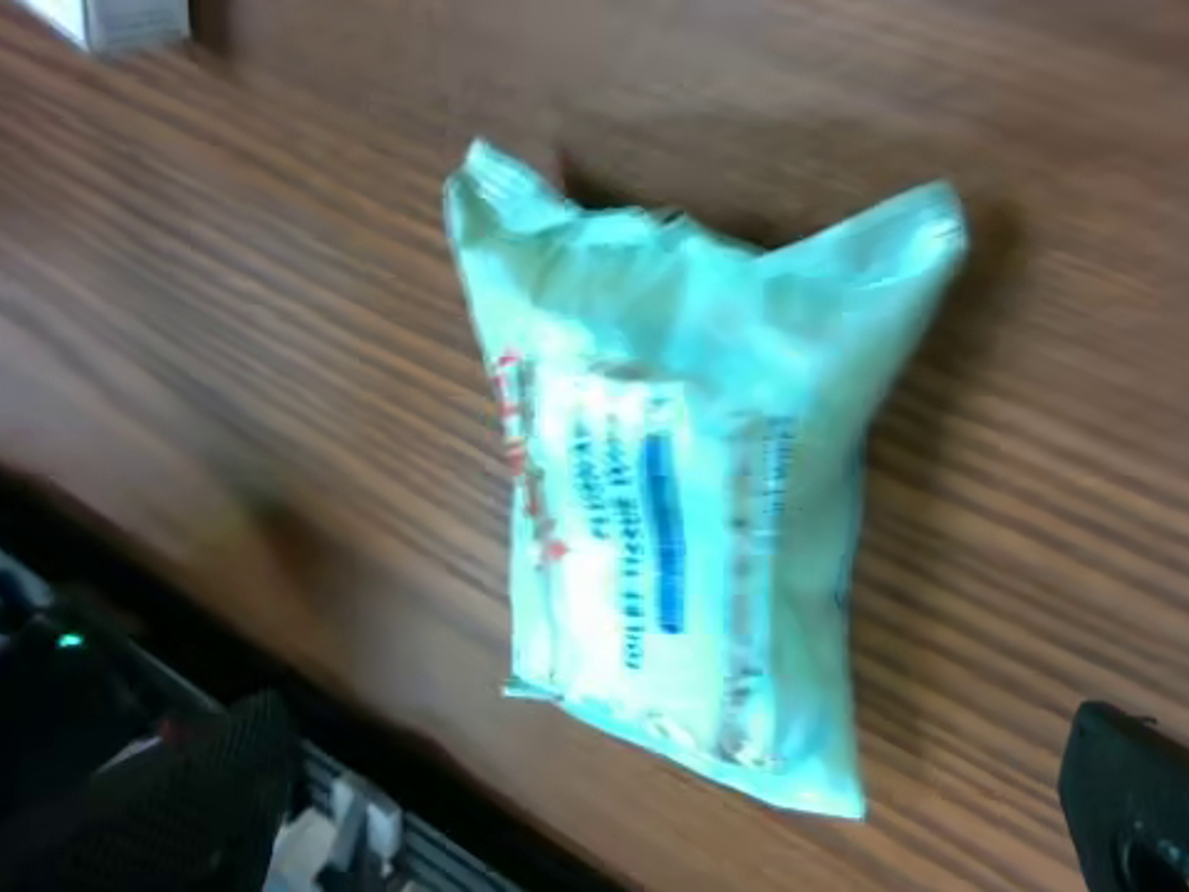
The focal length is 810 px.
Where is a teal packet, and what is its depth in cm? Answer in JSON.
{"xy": [697, 355], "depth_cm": 11.0}
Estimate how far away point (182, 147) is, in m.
0.188
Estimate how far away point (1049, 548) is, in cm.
13.4
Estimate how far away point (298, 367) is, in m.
0.209
